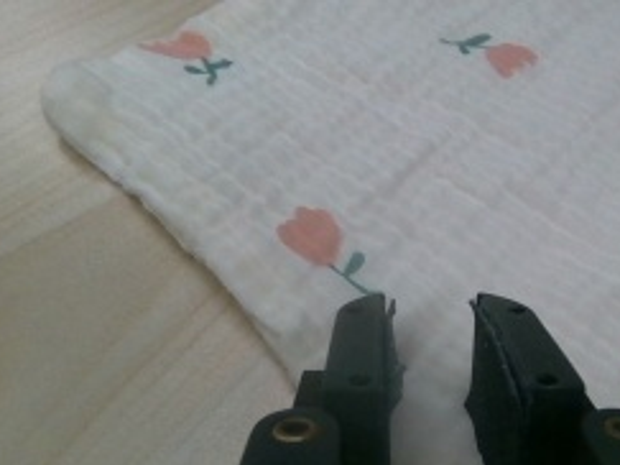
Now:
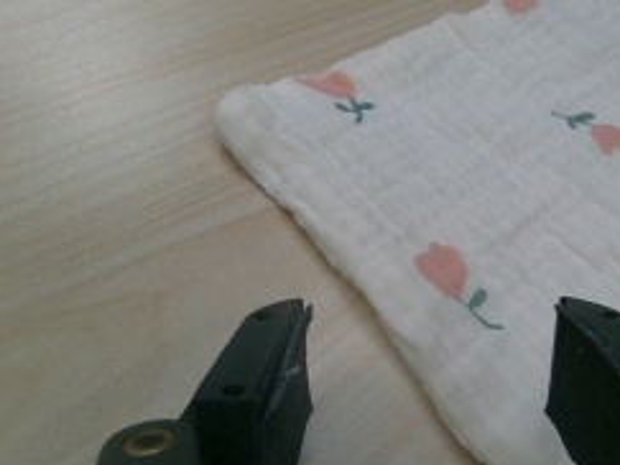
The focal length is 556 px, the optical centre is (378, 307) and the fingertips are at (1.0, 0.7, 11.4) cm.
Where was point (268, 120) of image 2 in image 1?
[103, 96]
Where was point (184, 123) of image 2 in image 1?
[16, 116]
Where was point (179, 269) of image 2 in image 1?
[13, 282]
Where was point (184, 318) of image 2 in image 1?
[20, 339]
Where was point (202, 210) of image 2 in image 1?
[37, 211]
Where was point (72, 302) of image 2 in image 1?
out of view
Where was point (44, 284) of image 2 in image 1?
out of view
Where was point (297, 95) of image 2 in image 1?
[139, 64]
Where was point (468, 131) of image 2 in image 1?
[342, 75]
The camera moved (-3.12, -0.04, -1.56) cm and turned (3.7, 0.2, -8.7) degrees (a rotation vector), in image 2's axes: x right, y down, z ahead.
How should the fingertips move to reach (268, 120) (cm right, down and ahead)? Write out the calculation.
Match in image 1: (103, 96)
Lens distortion: small
Corrected for the turn = (103, 96) rotated by (-3.7, -0.2, 8.7) degrees = (139, 98)
Parallax in x = 139 − 268 = -129 px
Pixels from centre = 139 − 378 = -239 px
Depth = (focal length × move right − pixels from centre × move ahead) ÷ parallax = (556 × (-3.12) − (-239) × (-1.56)) ÷ (-129) = (-1734.72 − 372.84) ÷ (-129) = -2107.56 ÷ (-129) = 16.3 cm
Right of the camera = (x − centre x) × depth ÷ focal length = (268 − 378) × 16.3 ÷ 556 = -3.2 cm
Down from the camera = (y − centre y) × depth ÷ focal length = (120 − 307) × 16.3 ÷ 556 = -5.5 cm
From the fingertips = (right, down, depth) − fingertips = (-3.2, -5.5, 16.3) − (1.0, 0.7, 11.4) = (-4.2, -6.2, 4.9) cm
Would closing now pinch that exact spot? no
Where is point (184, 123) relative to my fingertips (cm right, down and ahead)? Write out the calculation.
Match in image 1: (16, 116)
Lens distortion: small
Corrected for the turn = (16, 116) rotated by (-3.7, -0.2, 8.7) degrees = (51, 104)
Parallax in x = 51 − 184 = -133 px
Pixels from centre = 51 − 378 = -327 px
Depth = (focal length × move right − pixels from centre × move ahead) ÷ parallax = (556 × (-3.12) − (-327) × (-1.56)) ÷ (-133) = (-1734.72 − 510.12) ÷ (-133) = -2244.84 ÷ (-133) = 16.9 cm
Right of the camera = (x − centre x) × depth ÷ focal length = (184 − 378) × 16.9 ÷ 556 = -5.9 cm
Down from the camera = (y − centre y) × depth ÷ focal length = (123 − 307) × 16.9 ÷ 556 = -5.6 cm
From the fingertips = (right, down, depth) − fingertips = (-5.9, -5.6, 16.9) − (1.0, 0.7, 11.4) = (-6.9, -6.3, 5.5) cm
Would closing now pinch that exact spot? no
